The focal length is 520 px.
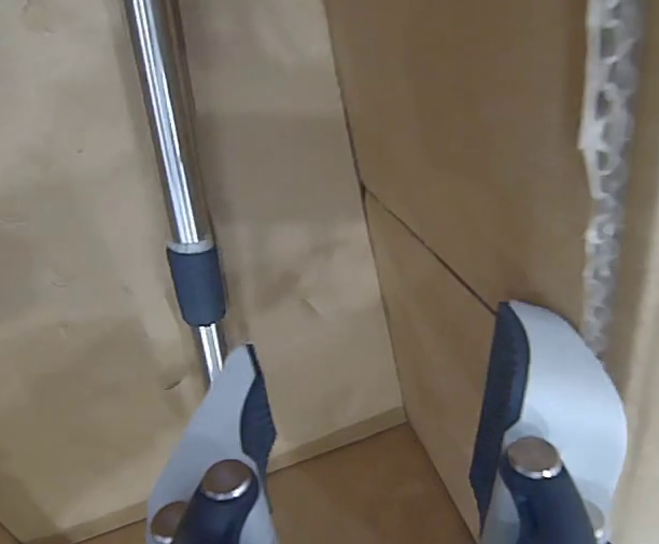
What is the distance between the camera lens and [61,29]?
20.0 cm

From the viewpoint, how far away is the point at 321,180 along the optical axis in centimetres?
24.6

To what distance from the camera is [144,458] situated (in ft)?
0.917

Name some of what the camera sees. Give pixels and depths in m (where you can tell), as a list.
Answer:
- shiny metal rod (164, 119): 0.204 m
- box wall (466, 22)

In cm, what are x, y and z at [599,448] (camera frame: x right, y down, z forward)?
(4.7, 3.2, 8.4)

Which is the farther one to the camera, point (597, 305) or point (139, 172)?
point (139, 172)

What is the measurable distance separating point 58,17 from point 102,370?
15.0 centimetres

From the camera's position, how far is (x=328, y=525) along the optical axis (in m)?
0.266

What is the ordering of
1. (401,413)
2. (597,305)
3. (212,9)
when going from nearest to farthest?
1. (597,305)
2. (212,9)
3. (401,413)

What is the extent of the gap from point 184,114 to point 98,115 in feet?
0.114

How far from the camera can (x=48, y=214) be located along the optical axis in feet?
0.731

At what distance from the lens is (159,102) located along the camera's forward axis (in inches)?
7.96

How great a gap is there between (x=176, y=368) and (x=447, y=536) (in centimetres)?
16.0

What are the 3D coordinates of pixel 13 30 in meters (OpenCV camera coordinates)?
(-0.111, -0.083, 0.196)

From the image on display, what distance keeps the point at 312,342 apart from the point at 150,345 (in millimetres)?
79

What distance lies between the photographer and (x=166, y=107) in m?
0.203

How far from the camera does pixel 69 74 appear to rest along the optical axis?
0.675ft
